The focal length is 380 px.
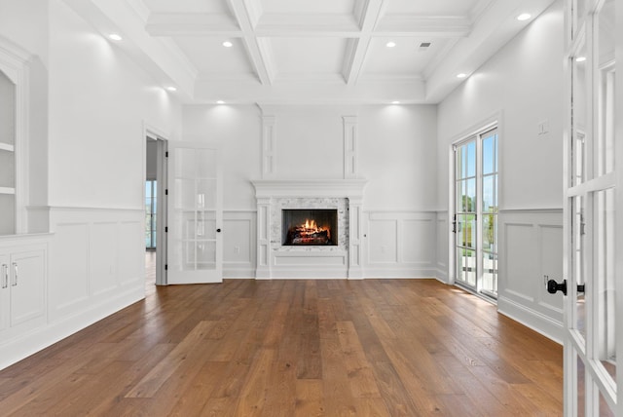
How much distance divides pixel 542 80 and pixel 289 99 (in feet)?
11.7

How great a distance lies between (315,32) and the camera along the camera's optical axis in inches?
164

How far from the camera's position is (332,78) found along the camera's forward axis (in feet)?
19.3

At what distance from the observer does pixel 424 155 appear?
6266mm

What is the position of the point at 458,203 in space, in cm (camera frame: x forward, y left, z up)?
(564, -217, 8)

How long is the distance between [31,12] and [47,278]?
2.08 metres

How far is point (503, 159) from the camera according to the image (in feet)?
13.3

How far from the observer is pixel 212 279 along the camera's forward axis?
18.8 ft

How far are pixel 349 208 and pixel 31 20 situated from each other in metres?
4.49

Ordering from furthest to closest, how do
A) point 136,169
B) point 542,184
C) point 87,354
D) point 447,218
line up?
point 447,218 → point 136,169 → point 542,184 → point 87,354

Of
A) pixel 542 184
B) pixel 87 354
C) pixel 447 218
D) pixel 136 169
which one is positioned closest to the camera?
pixel 87 354

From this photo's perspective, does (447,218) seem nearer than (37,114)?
No

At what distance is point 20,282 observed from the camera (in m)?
2.74

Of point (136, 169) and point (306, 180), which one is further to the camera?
point (306, 180)

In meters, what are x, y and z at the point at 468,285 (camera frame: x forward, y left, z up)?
(5.19, -2.14, -1.05)

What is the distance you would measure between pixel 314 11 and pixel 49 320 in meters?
3.78

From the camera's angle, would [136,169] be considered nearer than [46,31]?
No

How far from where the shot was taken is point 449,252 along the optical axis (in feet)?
18.7

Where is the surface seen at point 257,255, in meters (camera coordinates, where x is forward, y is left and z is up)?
(6.13, 0.87, -0.76)

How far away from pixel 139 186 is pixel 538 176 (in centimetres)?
436

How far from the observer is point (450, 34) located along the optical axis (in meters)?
4.20

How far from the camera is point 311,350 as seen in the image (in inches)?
112

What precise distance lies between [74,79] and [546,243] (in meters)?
4.42
